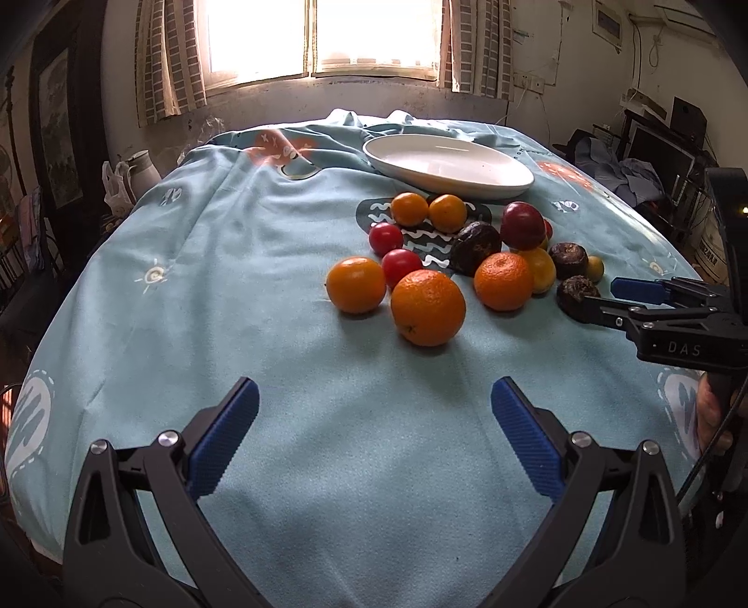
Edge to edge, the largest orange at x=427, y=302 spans 4.3 centimeters.
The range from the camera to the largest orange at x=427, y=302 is 15.1 centimeters.
